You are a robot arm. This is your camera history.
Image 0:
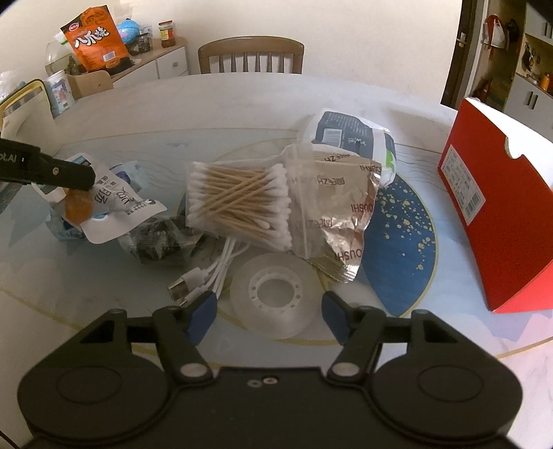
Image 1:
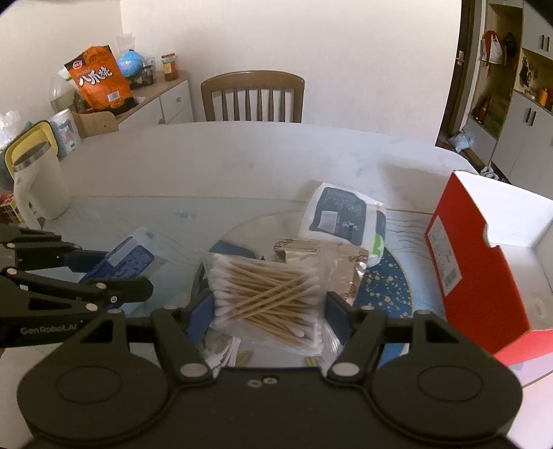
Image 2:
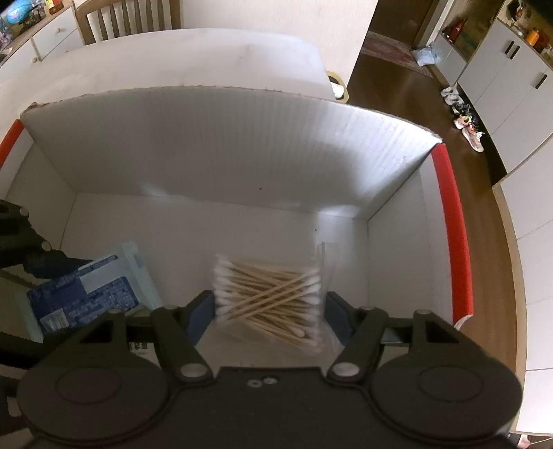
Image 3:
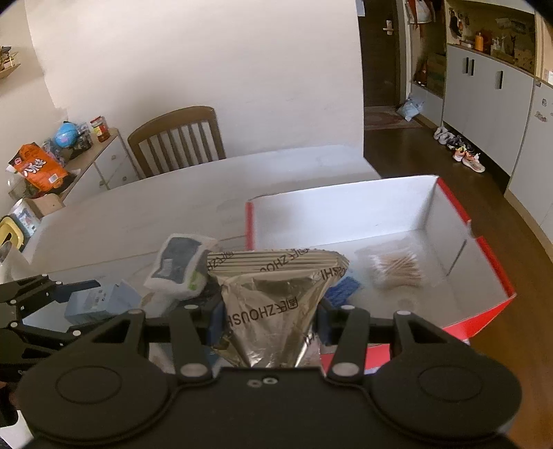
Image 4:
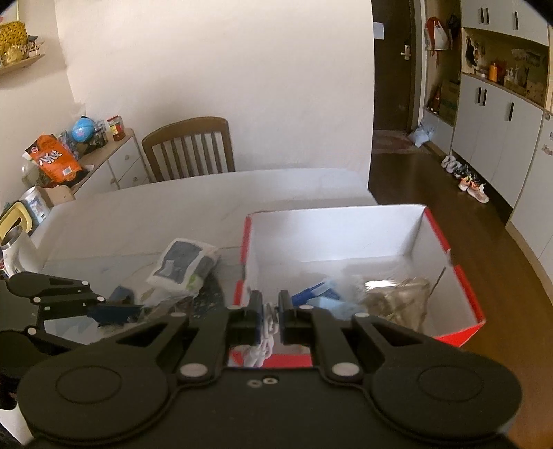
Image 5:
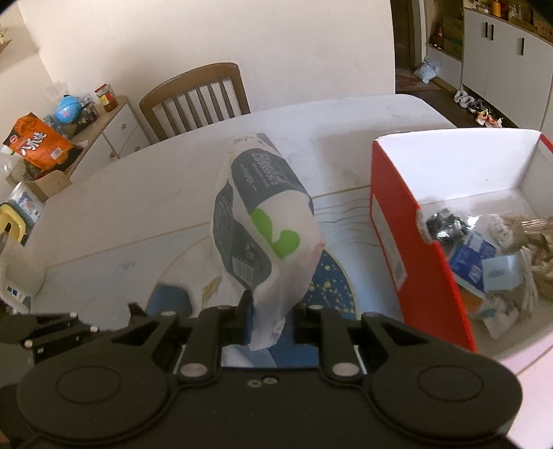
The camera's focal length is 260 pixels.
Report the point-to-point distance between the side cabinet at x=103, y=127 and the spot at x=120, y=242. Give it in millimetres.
705 mm.
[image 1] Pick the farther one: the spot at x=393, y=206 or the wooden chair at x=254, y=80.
The wooden chair at x=254, y=80.
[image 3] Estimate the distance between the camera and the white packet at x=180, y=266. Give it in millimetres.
355 mm.
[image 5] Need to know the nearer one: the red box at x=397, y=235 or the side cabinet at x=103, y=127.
The red box.
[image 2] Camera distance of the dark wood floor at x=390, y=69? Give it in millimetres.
1585 mm.
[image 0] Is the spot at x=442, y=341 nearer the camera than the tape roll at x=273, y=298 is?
Yes.
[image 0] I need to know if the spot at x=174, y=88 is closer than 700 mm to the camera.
Yes.
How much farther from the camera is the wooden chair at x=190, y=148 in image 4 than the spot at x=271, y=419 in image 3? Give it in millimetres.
1136 mm.
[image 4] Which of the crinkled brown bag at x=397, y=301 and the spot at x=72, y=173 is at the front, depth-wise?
The crinkled brown bag at x=397, y=301.
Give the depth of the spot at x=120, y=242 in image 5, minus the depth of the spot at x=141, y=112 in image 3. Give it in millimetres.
-613 mm.
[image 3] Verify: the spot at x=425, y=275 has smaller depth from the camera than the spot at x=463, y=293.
No.
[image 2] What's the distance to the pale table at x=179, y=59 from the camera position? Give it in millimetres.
263 mm.
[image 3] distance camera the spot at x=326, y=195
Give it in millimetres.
324 mm.
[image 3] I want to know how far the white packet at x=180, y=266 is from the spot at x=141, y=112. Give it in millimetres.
1000 mm.
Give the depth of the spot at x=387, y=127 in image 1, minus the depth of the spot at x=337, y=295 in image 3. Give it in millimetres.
780 mm.
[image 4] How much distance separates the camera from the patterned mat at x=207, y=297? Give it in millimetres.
384 mm.
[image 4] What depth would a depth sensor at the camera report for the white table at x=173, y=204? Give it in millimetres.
591 mm.
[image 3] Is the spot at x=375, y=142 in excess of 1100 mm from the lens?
Yes.
